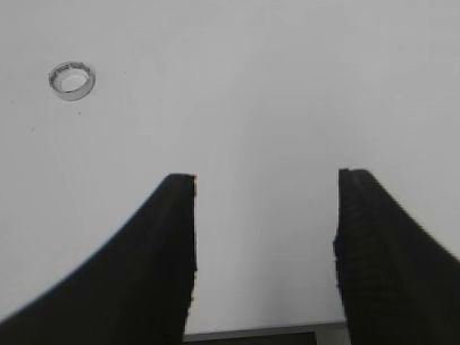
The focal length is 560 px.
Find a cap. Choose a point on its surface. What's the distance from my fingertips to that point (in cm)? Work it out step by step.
Where the fingertips would meet: pixel (268, 212), depth ≈ 12.1 cm
Cap: pixel (73, 82), depth ≈ 42.6 cm
Ahead = object depth − fingertip depth = 42.6 − 12.1 = 30.5 cm
Right of the fingertips ≈ -15.2 cm
Down from the fingertips ≈ -3.6 cm
Distance = √(ahead² + right² + down²) = √(30.5² + (-15.2)² + (-3.6)²) = 34.3 cm
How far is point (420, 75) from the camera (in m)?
0.44
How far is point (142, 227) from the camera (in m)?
0.09
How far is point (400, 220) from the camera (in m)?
0.09
